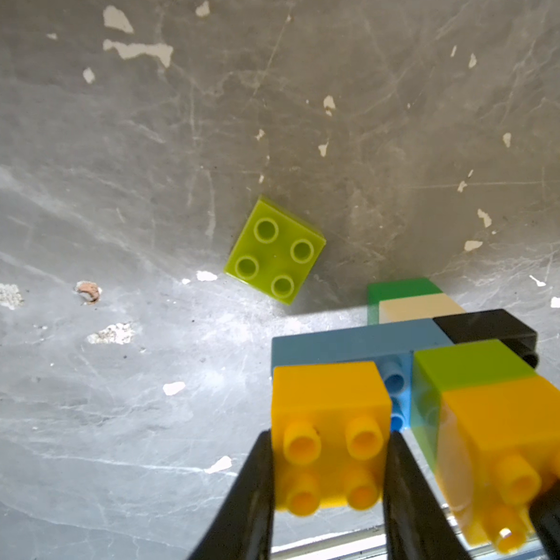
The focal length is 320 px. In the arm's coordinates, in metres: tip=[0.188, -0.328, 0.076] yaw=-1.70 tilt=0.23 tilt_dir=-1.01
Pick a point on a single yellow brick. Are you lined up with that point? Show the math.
Single yellow brick: at (328, 387)
Going straight down, the gripper lands at: (323, 452)
Gap right in the image ≈ 0.001 m
Gap up in the image ≈ 0.021 m
Image right, in the arm's axes = (cos(yaw), sin(yaw)) = (cos(-1.70), sin(-1.70)) = (-0.129, -0.992)
Image up, in the arm's axes = (-sin(yaw), cos(yaw)) = (0.992, -0.129)
Move = gap right * image right + gap up * image up = 0.001 * (-0.129, -0.992) + 0.021 * (0.992, -0.129) = (0.021, -0.004) m
Goal = tip + move = (0.188, -0.328) + (0.021, -0.004) = (0.209, -0.332) m
Length of the move = sqrt(0.021^2 + (-0.004)^2) = 0.021 m
Lined up (within 0.02 m)? 0.021 >= 0.02, so no
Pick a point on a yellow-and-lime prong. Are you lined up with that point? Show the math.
Yellow-and-lime prong: at (506, 412)
Going straight down, the gripper lands at: (323, 452)
Gap right in the image ≈ 0.045 m
Gap up in the image ≈ 0.020 m
Image right, in the arm's axes = (cos(yaw), sin(yaw)) = (cos(-1.70), sin(-1.70)) = (-0.129, -0.992)
Image up, in the arm's axes = (-sin(yaw), cos(yaw)) = (0.992, -0.129)
Move = gap right * image right + gap up * image up = 0.045 * (-0.129, -0.992) + 0.020 * (0.992, -0.129) = (0.014, -0.047) m
Goal = tip + move = (0.188, -0.328) + (0.014, -0.047) = (0.202, -0.375) m
Length of the move = sqrt(0.014^2 + (-0.047)^2) = 0.049 m
Lined up (within 0.02 m)? 0.049 >= 0.02, so no
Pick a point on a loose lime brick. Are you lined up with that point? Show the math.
Loose lime brick: at (275, 250)
Going straight down, the gripper lands at: (323, 452)
Gap right in the image ≈ -0.011 m
Gap up in the image ≈ 0.045 m
Image right, in the arm's axes = (cos(yaw), sin(yaw)) = (cos(-1.70), sin(-1.70)) = (-0.129, -0.992)
Image up, in the arm's axes = (-sin(yaw), cos(yaw)) = (0.992, -0.129)
Move = gap right * image right + gap up * image up = -0.011 * (-0.129, -0.992) + 0.045 * (0.992, -0.129) = (0.046, 0.005) m
Goal = tip + move = (0.188, -0.328) + (0.046, 0.005) = (0.234, -0.323) m
Length of the move = sqrt(0.046^2 + 0.005^2) = 0.046 m
Lined up (within 0.02 m)? 0.046 >= 0.02, so no
